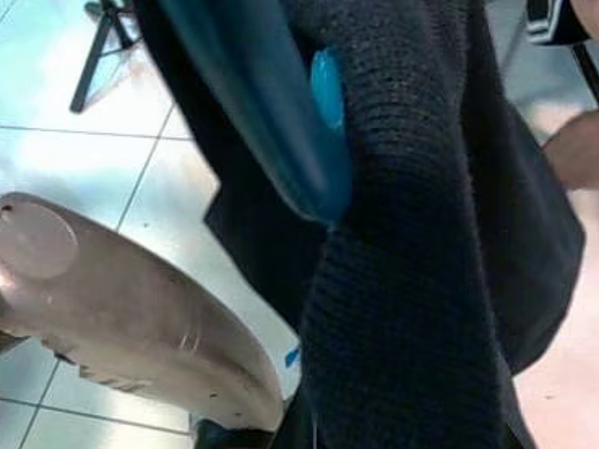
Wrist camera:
What's farther from the viewpoint: the point at (195, 396) or the point at (10, 273)?
[A] the point at (195, 396)
[B] the point at (10, 273)
Answer: [A] the point at (195, 396)
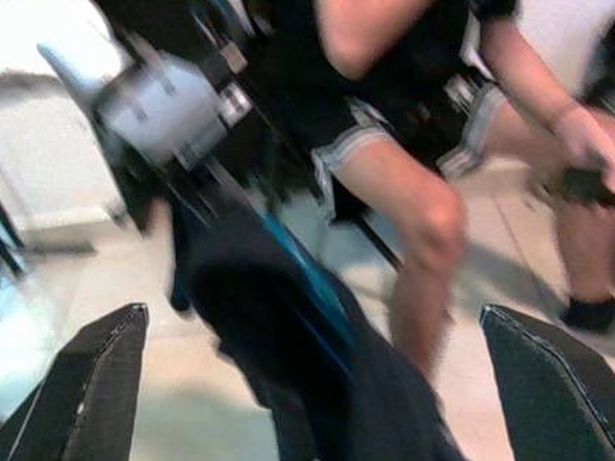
What's farther from the viewpoint: the point at (429, 151) or the point at (179, 127)?
[A] the point at (429, 151)
[B] the point at (179, 127)
Answer: [A] the point at (429, 151)
